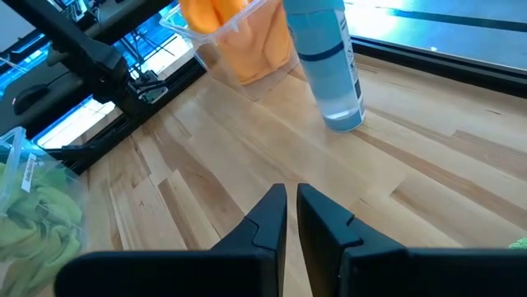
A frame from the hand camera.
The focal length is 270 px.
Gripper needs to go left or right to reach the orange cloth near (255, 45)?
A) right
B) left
B
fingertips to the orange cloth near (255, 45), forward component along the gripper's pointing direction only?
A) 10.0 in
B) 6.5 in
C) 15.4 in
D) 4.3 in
C
